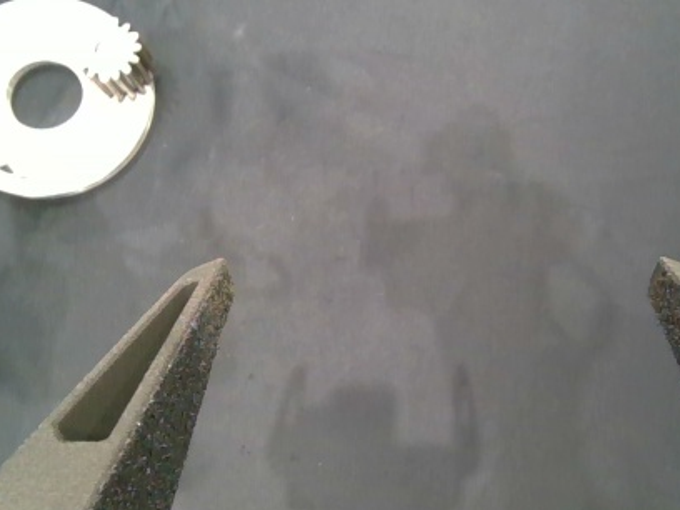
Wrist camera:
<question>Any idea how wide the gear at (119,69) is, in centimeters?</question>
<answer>roughly 3.8 centimeters</answer>
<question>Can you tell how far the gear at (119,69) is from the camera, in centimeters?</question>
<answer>roughly 34.0 centimeters</answer>
